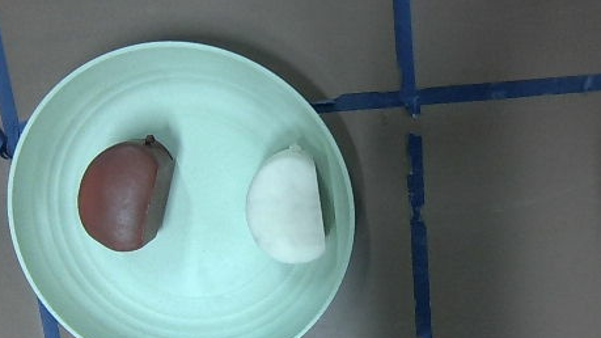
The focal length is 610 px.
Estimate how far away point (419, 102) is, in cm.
36.2
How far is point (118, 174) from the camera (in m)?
0.33
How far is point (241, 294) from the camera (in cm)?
38.3
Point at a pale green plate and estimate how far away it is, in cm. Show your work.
Location: (195, 303)
Endpoints: (8, 208), (352, 208)
Size in pixels = 352 − 8 = 344 px
Actual size ≈ 19.7 cm
Distance = focal length × actual size ÷ size in pixels = 610 × 19.7 ÷ 344 = 34.9 cm
